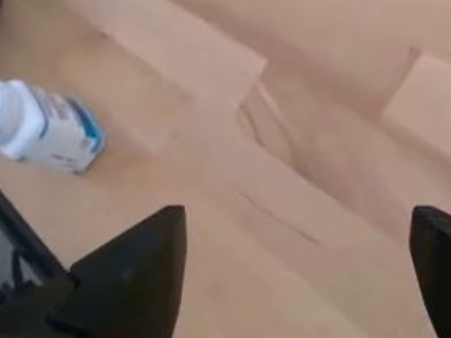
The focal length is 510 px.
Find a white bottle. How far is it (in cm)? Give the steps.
Position in the image: (35, 124)
Endpoints: (18, 160), (42, 92)
Size in the image = sqrt((42 - 18)**2 + (160 - 92)**2) = 72 px
Physical size ~ 4.6 cm
Depth = focal length * physical size / size in the image = 510 * 4.6 / 72 = 32.6 cm
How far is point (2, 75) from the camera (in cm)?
43.2
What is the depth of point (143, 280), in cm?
7.6
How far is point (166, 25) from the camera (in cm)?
35.9
